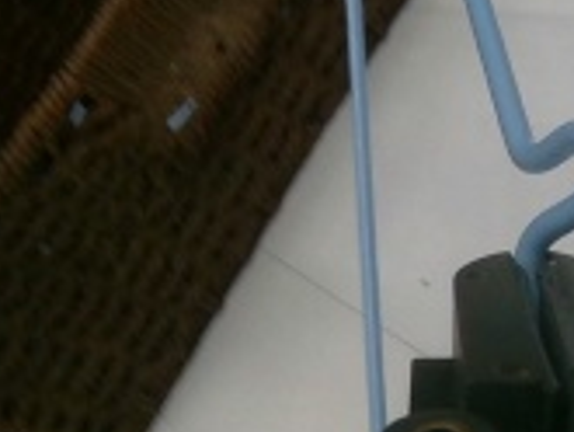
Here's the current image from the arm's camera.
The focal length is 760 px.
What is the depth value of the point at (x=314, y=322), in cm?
32.0 centimetres

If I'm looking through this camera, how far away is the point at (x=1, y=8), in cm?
53.4 centimetres

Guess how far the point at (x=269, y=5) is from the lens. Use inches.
13.3 inches

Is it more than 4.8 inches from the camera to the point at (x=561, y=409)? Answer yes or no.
No

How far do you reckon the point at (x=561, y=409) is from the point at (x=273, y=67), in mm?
292 millimetres

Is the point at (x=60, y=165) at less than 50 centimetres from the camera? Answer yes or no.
Yes

